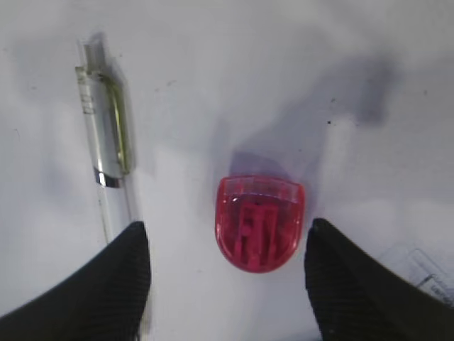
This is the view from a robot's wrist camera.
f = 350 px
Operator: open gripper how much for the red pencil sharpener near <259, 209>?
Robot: Maybe 3.6 centimetres.
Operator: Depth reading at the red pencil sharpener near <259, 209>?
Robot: Its depth is about 14.3 centimetres.
